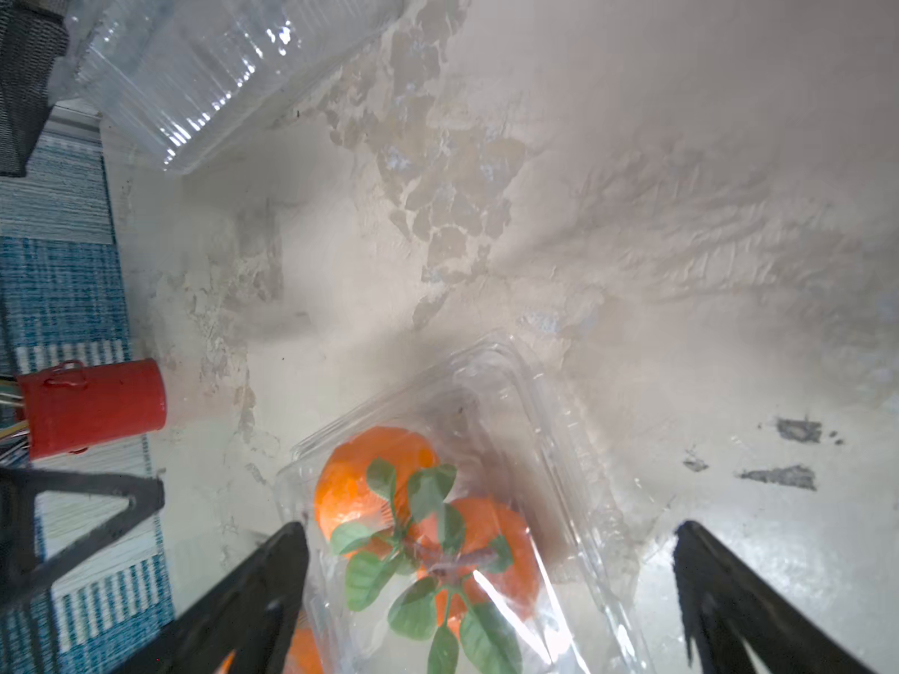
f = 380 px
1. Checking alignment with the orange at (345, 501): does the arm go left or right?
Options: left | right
left
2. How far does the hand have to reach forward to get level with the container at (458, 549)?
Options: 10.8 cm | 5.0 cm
5.0 cm
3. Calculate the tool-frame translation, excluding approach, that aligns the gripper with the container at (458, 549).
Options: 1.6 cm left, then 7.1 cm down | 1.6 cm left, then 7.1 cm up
1.6 cm left, then 7.1 cm down
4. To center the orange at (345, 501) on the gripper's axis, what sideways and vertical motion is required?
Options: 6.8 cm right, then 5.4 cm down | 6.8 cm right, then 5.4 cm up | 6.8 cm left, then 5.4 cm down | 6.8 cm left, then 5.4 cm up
6.8 cm left, then 5.4 cm down
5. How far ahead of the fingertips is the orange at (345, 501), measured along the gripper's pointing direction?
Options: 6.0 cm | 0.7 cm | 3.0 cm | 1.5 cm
6.0 cm
